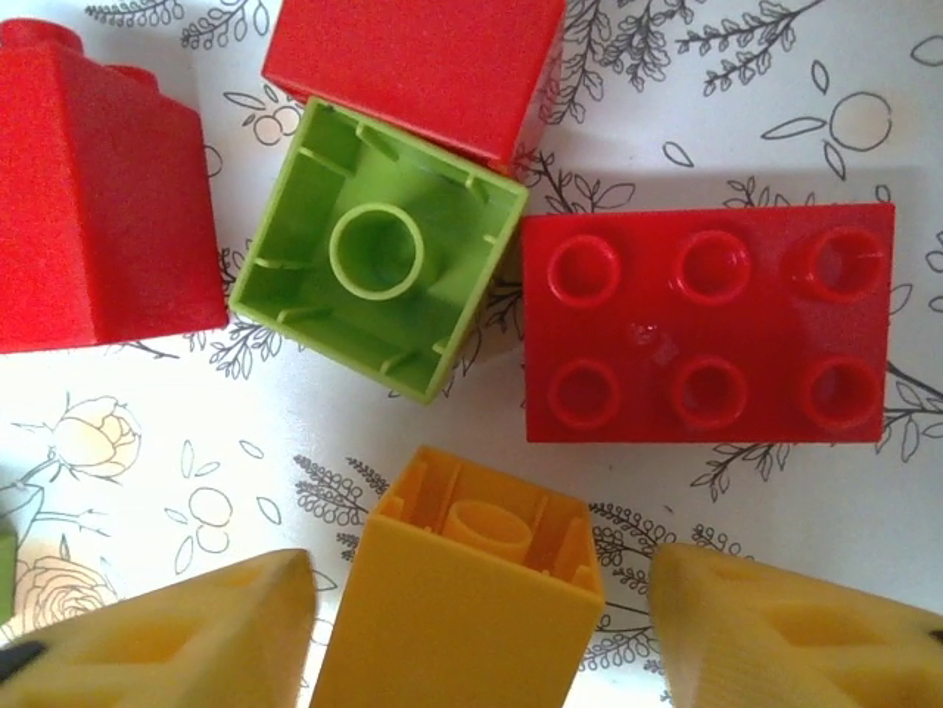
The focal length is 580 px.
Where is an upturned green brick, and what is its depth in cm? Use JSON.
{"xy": [380, 248], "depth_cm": 9.5}
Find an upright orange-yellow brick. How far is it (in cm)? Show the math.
Pixel: (458, 605)
Edge pixels: (351, 571), (588, 641)
Size in pixels = sqrt((588 - 351)^2 + (641 - 571)^2) = 247 px
Physical size: about 3.0 cm
Distance = focal length * physical size / size in pixels = 580 * 3.0 / 247 = 7.0 cm
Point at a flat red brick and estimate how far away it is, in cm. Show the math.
Pixel: (707, 326)
Edge pixels: (523, 328), (889, 322)
Size in pixels = sqrt((889 - 523)^2 + (328 - 322)^2) = 366 px
Physical size: about 4.6 cm
Distance = focal length * physical size / size in pixels = 580 * 4.6 / 366 = 7.3 cm
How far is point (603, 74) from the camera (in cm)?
9.2
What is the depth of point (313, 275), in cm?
9.5
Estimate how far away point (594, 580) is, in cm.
7.2
